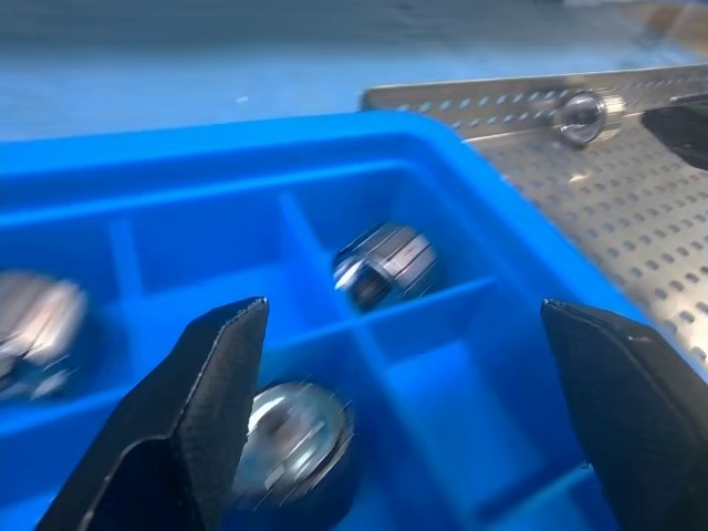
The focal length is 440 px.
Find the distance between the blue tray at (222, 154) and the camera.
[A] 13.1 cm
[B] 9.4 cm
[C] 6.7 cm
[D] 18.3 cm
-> A
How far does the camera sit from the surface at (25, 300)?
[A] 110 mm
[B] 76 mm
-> A
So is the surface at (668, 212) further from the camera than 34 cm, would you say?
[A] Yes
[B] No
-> B
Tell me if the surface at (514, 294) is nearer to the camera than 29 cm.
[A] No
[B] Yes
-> B
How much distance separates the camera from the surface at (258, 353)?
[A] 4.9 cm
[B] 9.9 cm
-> B
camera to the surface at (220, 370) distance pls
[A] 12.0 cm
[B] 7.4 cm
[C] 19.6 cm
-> B
